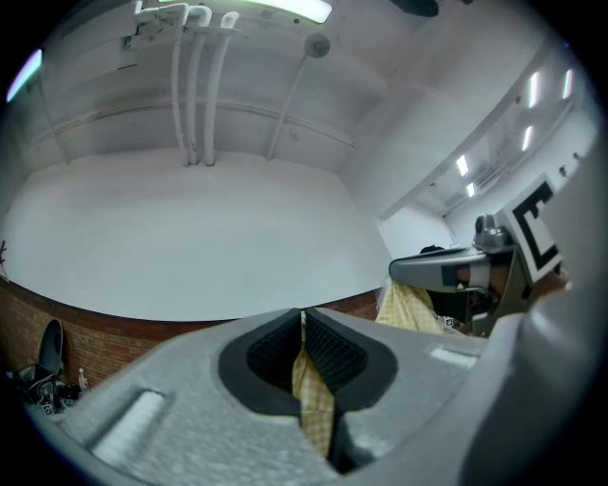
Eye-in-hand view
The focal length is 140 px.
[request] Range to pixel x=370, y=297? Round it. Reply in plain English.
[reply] Roughly 1.35 metres.
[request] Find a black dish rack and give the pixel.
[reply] I don't see the black dish rack anywhere in the frame.
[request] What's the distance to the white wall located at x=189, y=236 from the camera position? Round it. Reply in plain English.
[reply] The white wall located at x=189, y=236 sits about 0.82 metres away.
